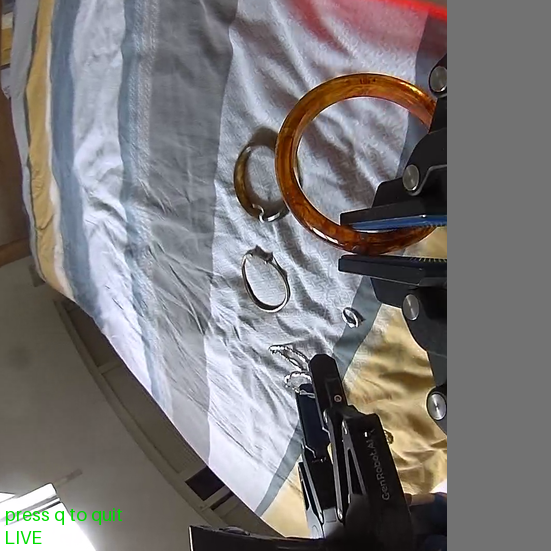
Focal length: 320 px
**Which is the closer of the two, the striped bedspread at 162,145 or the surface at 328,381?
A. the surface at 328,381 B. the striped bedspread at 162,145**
A. the surface at 328,381

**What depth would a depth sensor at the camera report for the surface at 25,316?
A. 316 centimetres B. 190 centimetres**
B. 190 centimetres

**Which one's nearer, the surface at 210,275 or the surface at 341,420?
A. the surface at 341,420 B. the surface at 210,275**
A. the surface at 341,420

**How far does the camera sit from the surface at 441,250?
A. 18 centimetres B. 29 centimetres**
A. 18 centimetres

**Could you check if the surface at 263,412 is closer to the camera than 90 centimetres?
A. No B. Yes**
B. Yes

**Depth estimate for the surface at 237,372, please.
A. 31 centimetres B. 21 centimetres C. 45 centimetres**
C. 45 centimetres

